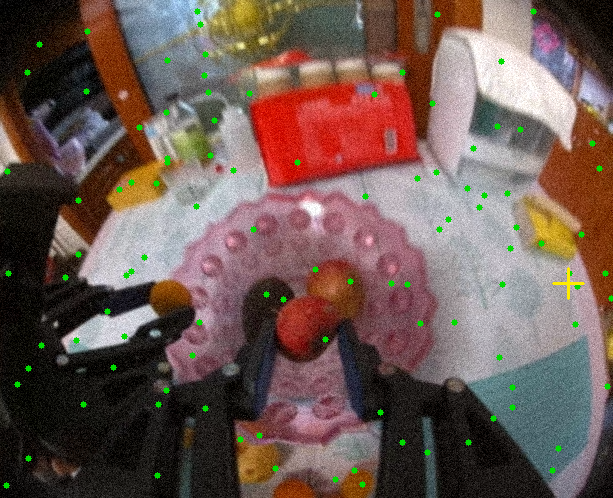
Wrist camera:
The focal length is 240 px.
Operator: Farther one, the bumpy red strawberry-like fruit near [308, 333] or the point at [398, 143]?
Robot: The point at [398, 143] is farther.
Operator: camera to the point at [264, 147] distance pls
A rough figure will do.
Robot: The point at [264, 147] sits about 33 cm away.
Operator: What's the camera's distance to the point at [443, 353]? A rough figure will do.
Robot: The point at [443, 353] sits about 22 cm away.
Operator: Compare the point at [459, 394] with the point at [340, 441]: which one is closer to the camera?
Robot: The point at [459, 394], I think.
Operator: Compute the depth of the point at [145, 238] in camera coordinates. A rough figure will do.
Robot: 38 cm, roughly.
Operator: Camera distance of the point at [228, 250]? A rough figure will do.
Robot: 28 cm or so.
